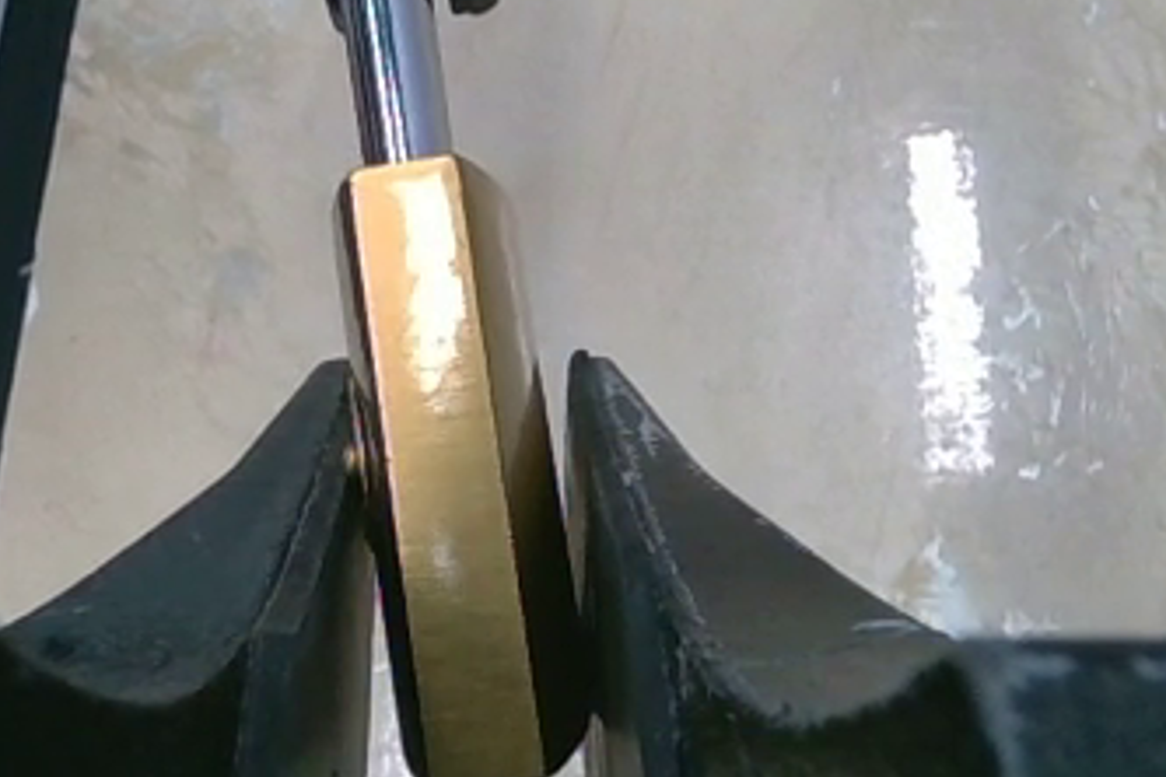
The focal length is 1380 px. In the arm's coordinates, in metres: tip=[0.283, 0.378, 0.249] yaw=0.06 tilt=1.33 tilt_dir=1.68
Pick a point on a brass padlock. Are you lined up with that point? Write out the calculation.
Brass padlock: at (456, 407)
Going straight down, the gripper lands at: (476, 382)
Gap right in the image ~ 0.007 m
Gap up in the image ~ -0.015 m
Image right, in the arm's axes = (cos(yaw), sin(yaw)) = (cos(0.06), sin(0.06)) = (0.998, 0.060)
Image up, in the arm's axes = (-sin(yaw), cos(yaw)) = (-0.060, 0.998)
Move = gap right * image right + gap up * image up = 0.007 * (0.998, 0.060) + (-0.015) * (-0.060, 0.998) = (0.008, -0.015) m
Target = tip + move = (0.283, 0.378) + (0.008, -0.015) = (0.291, 0.363) m
Distance to move = sqrt(0.008**2 + (-0.015)**2) = 0.017 m
Lined up (within 0.02 m)? 0.017 < 0.02, so yes
